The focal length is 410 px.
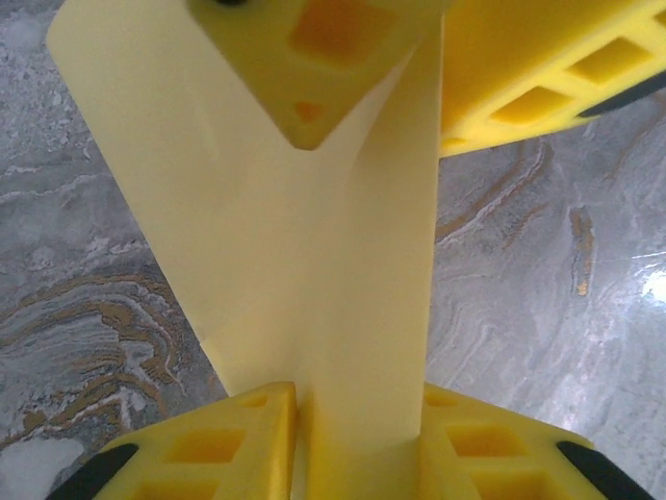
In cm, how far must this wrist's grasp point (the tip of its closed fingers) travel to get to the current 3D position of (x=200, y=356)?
3.9

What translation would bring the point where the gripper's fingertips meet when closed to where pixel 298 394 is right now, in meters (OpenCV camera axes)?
(-0.011, -0.002, 0.002)

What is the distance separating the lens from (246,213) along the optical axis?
0.356 feet

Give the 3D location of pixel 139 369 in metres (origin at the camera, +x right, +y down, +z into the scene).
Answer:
(-0.050, 0.030, 0.103)

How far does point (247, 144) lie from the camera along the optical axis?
0.368 ft

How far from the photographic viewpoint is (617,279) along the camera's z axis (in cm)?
10.5

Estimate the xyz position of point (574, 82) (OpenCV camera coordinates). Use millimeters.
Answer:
(32, -23, 55)

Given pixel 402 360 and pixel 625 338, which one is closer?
pixel 402 360

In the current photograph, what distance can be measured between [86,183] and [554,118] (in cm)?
11.7

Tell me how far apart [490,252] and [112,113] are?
4.48 inches

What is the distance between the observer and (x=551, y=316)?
0.340 feet

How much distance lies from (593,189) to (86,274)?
0.458 feet

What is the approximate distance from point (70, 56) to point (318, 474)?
136 mm

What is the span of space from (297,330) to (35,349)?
0.227 feet

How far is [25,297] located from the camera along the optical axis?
108 mm

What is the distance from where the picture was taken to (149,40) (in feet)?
0.401

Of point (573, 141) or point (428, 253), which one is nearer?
point (428, 253)

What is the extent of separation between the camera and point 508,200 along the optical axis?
11.1 centimetres

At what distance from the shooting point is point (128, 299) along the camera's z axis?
10.7 cm

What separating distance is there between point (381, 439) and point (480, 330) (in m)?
0.043

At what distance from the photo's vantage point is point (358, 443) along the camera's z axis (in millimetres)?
78

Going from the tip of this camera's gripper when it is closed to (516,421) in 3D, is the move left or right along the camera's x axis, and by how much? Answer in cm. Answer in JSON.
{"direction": "right", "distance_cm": 2.9}

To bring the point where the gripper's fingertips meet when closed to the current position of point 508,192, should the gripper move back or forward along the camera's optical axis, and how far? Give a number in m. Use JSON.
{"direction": "forward", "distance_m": 0.019}

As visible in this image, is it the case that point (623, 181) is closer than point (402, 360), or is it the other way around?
point (402, 360)

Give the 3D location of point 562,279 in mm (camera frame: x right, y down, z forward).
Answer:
(59, 8, 106)
